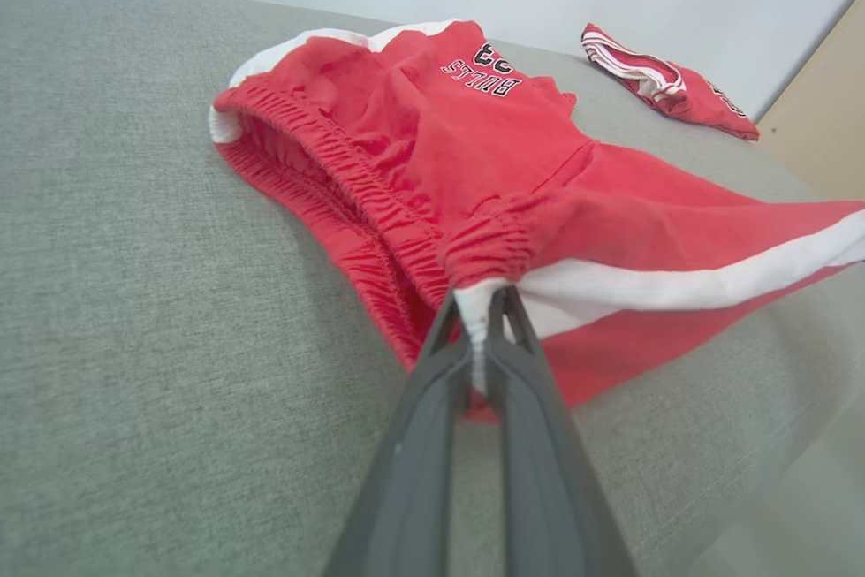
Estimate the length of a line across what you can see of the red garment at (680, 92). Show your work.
Actual size ≈ 24.9 cm
Edges: (583, 48), (757, 128)
Size in pixels = √((757 - 583)² + (128 - 48)²) = 192 px
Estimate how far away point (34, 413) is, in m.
0.11
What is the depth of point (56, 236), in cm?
14.4
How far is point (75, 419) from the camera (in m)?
0.12
